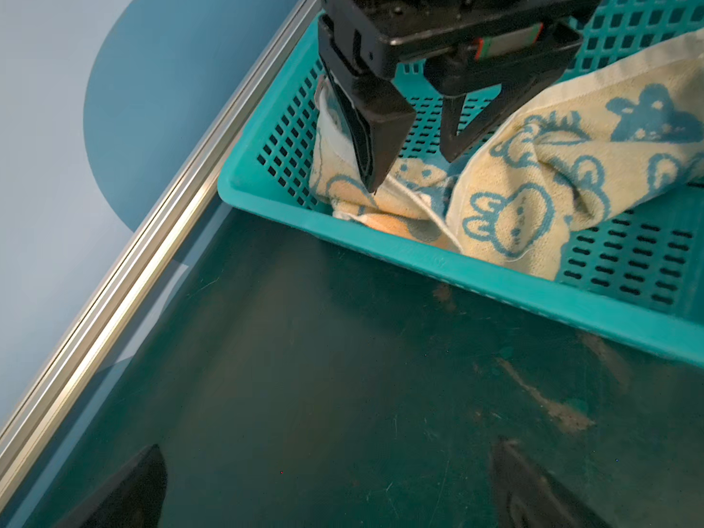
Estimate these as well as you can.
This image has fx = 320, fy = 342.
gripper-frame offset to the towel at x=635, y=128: 8.8 inches right, 2.3 inches up, 7.0 inches forward.
